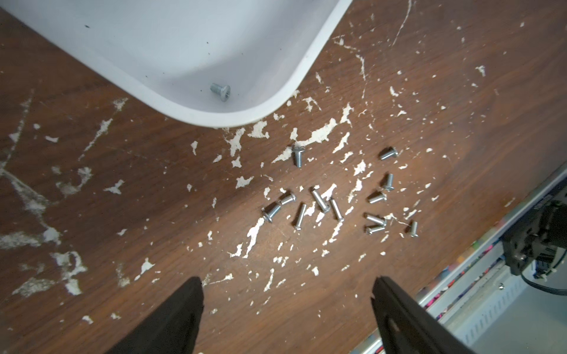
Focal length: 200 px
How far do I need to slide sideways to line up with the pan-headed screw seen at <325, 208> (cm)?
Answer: right by 3.6 centimeters
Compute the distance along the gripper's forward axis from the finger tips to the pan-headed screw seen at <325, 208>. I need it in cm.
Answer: 8.4 centimeters
